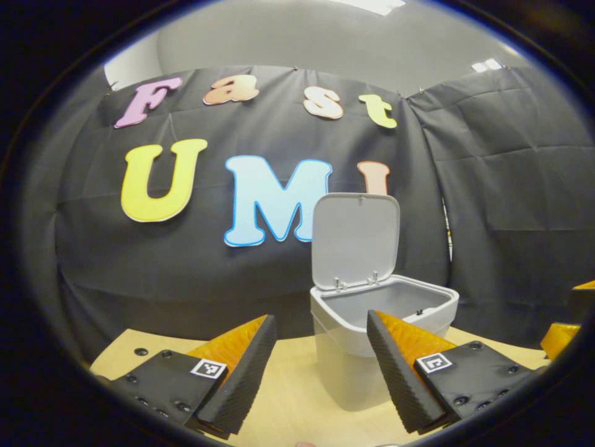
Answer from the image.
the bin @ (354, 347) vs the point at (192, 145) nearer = The bin @ (354, 347)
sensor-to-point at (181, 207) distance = 57 centimeters
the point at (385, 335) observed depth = 9 centimeters
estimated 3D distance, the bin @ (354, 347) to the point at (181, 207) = 63 centimeters
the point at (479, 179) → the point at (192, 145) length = 122 centimeters
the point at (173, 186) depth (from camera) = 56 centimeters
